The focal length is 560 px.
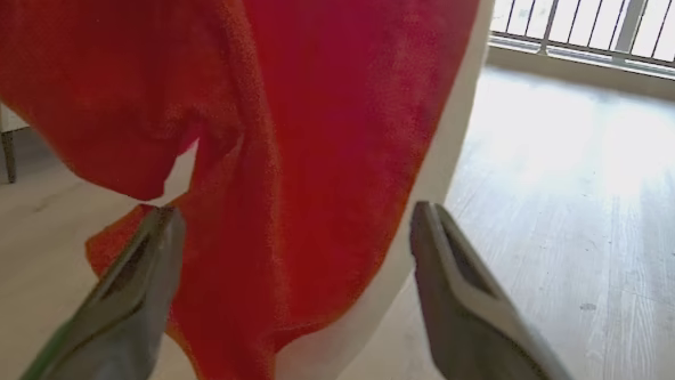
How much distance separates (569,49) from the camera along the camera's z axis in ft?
10.886

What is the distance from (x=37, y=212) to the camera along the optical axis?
1159 mm

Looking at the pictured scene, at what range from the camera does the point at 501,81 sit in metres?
2.943

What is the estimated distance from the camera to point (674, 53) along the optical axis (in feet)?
10.346

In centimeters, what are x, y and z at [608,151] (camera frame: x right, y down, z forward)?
(96.2, -14.2, 209.1)

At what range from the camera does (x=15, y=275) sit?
38.22 inches

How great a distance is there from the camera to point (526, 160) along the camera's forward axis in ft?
6.183

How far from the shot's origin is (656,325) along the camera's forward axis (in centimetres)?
113.8

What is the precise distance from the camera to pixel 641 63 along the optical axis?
316.3 centimetres

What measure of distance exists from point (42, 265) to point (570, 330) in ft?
3.160

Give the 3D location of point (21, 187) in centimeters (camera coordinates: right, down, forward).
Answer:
(-72.4, -0.2, 124.7)

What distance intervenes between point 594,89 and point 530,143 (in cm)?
126.4

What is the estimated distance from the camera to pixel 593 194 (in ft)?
5.578

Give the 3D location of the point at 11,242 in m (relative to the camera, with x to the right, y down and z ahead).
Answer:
(-0.625, 0.103, 1.055)
